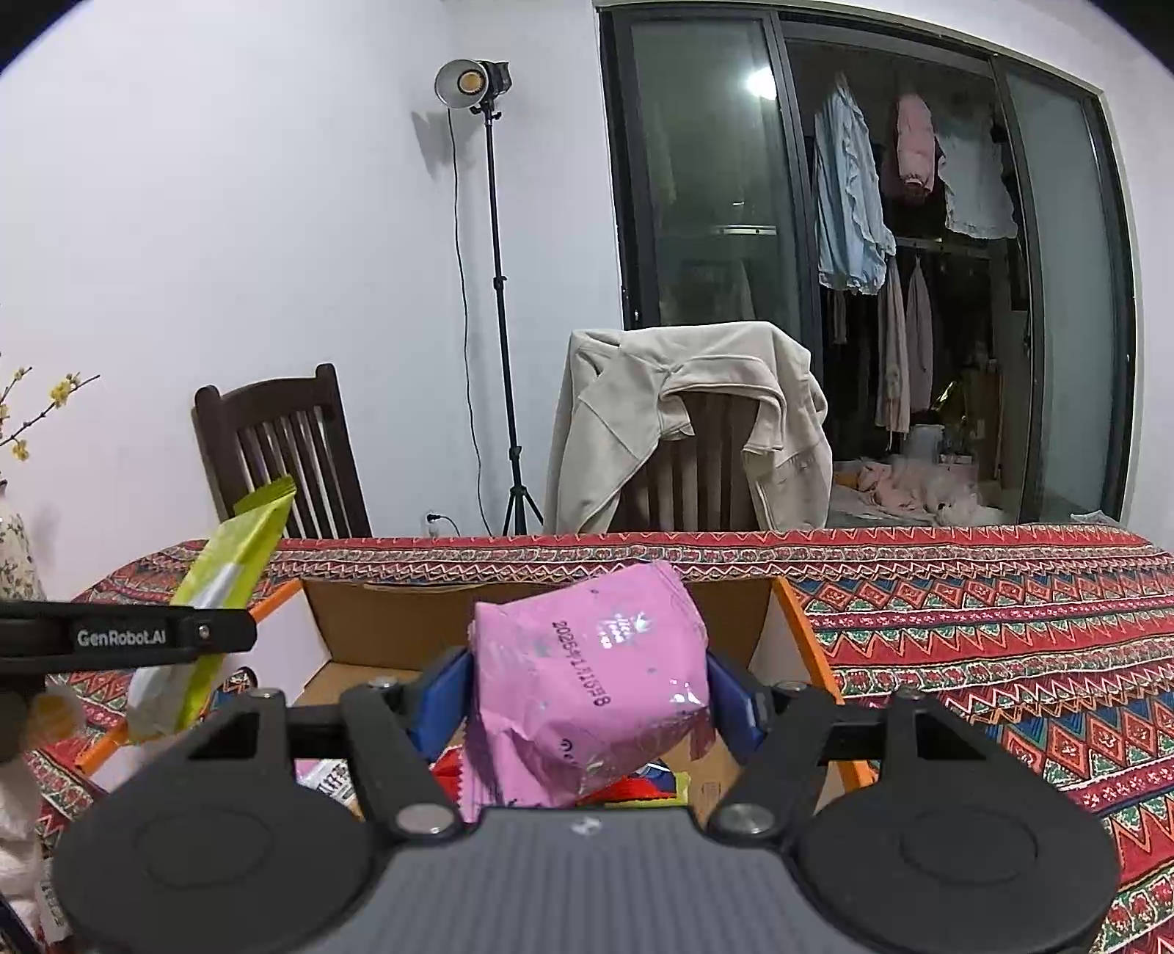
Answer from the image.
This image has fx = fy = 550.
The puffy pink packet at 591,676 has a width of 57 millimetres.
The 3D distance between the cream jacket at 624,410 and the dark wooden chair at 283,459 comes to 671 millimetres.
The light stand at 500,294 sits 1592 millimetres from the camera.
